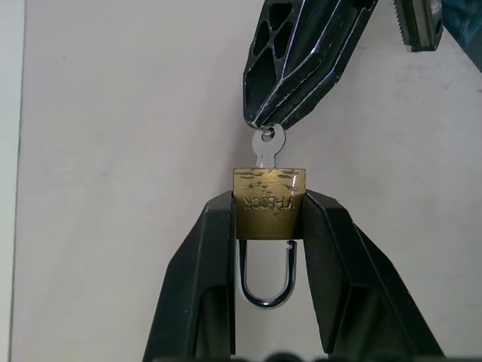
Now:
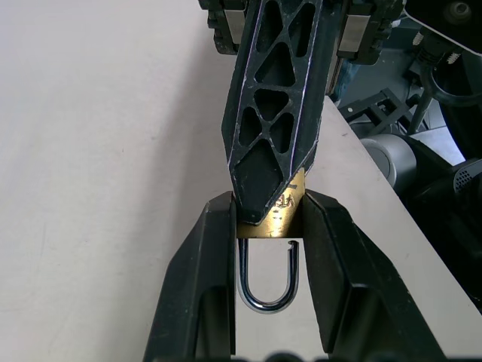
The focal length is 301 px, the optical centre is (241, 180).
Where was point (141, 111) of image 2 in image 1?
hidden
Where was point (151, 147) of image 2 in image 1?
hidden
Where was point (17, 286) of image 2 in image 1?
[157, 225]
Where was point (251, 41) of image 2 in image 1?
moved
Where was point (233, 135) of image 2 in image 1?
moved
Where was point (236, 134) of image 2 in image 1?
moved
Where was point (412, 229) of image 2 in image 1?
out of view
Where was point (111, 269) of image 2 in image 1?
hidden
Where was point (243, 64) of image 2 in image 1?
moved
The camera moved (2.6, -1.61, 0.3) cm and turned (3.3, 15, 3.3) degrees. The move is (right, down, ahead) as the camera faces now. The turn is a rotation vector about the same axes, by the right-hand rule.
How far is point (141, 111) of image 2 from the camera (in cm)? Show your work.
In image 1: hidden, so can't triangulate
Depth by eye ≈ 22.9 cm
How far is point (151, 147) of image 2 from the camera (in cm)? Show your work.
In image 1: hidden, so can't triangulate
Depth by eye ≈ 21.4 cm
